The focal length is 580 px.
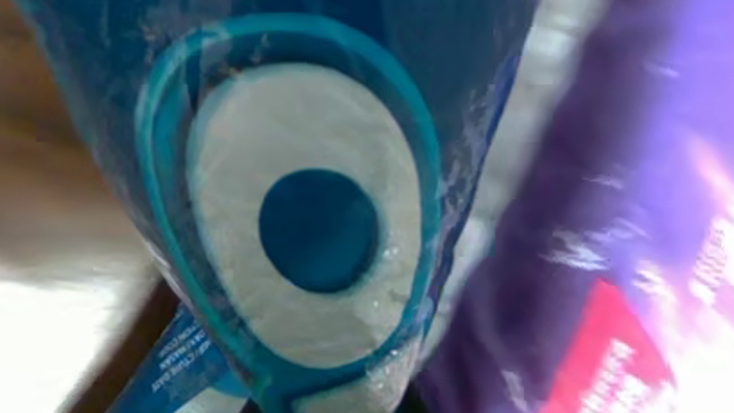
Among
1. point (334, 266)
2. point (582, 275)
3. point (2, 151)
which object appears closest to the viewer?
point (334, 266)

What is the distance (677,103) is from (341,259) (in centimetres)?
9.9

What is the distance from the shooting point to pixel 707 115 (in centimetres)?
13.0

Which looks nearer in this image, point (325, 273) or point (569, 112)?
point (325, 273)

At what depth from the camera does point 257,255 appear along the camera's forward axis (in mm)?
60

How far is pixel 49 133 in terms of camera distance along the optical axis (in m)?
0.097

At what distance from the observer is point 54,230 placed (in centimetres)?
10.2

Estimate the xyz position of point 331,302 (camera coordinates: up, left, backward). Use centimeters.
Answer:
(-1.0, 0.4, -6.1)

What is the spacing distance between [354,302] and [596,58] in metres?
0.088

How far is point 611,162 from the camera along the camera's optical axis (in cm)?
12.3

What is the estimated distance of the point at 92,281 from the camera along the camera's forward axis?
108 millimetres

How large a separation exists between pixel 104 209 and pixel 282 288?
6.0 cm

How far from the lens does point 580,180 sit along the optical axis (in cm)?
12.2

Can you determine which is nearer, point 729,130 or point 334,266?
point 334,266

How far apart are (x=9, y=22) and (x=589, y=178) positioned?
11.1cm

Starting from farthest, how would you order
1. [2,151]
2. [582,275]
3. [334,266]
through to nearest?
[582,275]
[2,151]
[334,266]

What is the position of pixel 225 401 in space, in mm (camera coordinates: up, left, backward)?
(-35, 26, -106)

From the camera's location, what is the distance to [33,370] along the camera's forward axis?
0.108 metres

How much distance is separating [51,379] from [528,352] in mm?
94

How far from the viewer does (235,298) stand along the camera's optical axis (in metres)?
0.061

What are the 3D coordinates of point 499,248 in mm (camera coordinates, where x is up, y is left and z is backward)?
(-9, -27, -122)

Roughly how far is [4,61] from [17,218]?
0.089 feet

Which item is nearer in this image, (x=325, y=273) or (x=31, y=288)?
(x=325, y=273)
